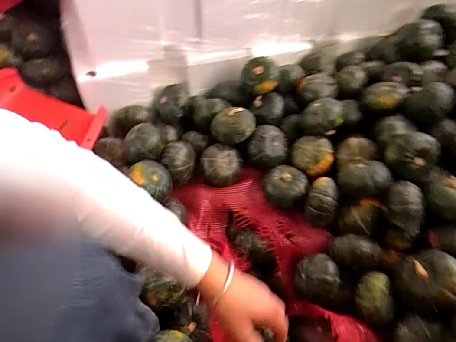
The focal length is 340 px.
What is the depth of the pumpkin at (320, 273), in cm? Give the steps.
Endpoints: (294, 280), (341, 280)
Actual size ≈ 8.9 cm
Apparent size = 341 - 294 = 47 px
Distance = focal length · actual size / apparent size = 340 · 8.9 / 47 = 64.4 cm
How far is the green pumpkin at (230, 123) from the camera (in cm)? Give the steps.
Endpoints: (210, 126), (256, 126)
Actual size ≈ 10.5 cm
Apparent size = 256 - 210 = 46 px
Distance = focal length · actual size / apparent size = 340 · 10.5 / 46 = 77.6 cm
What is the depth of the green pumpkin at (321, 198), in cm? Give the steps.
Endpoints: (322, 176), (322, 227)
Actual size ≈ 10.3 cm
Apparent size = 227 - 176 = 51 px
Distance = focal length · actual size / apparent size = 340 · 10.3 / 51 = 68.7 cm
